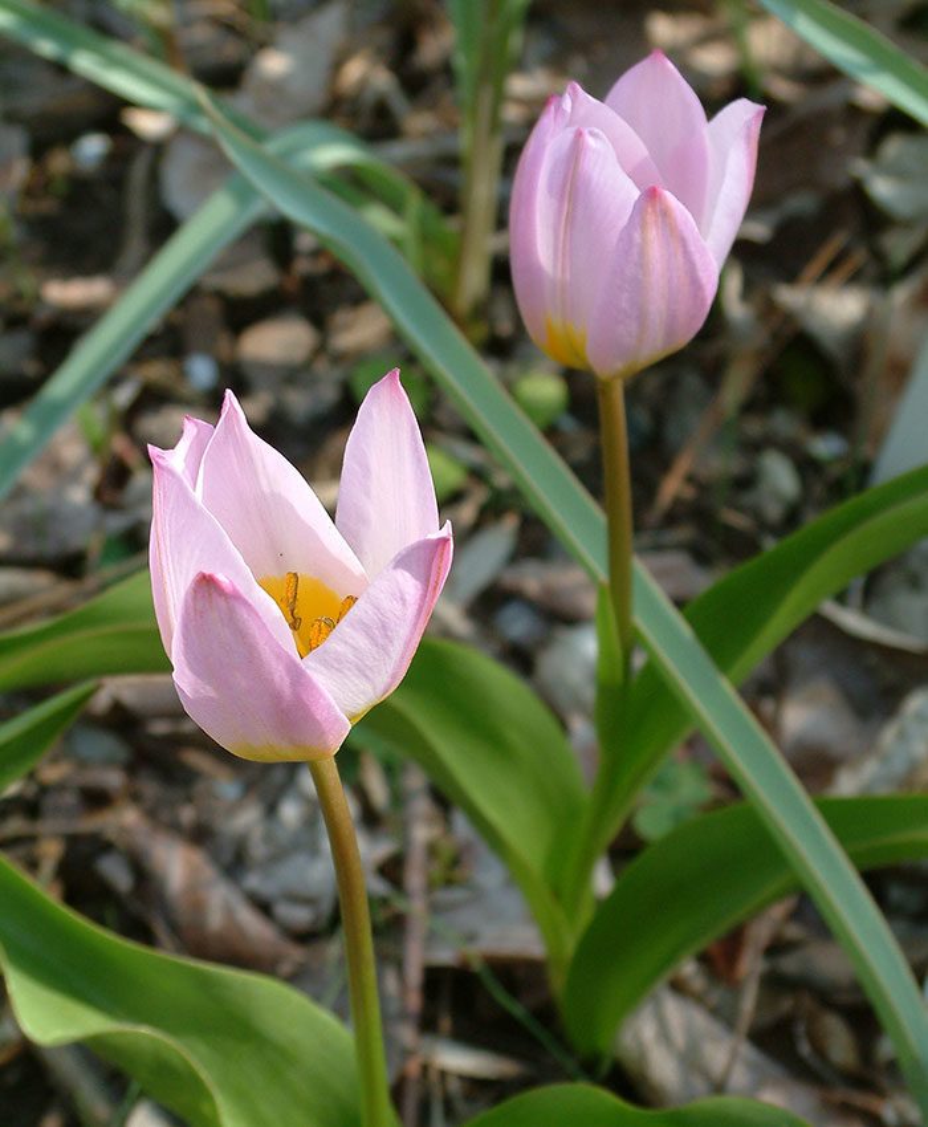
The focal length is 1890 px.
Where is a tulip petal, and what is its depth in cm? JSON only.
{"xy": [533, 223], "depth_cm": 27.3}
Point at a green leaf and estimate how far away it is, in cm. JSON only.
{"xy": [492, 761], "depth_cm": 33.6}
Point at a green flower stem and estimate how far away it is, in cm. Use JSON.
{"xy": [626, 639], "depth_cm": 30.2}
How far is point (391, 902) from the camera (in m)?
0.39
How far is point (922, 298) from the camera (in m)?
0.48
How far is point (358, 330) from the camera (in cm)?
50.4
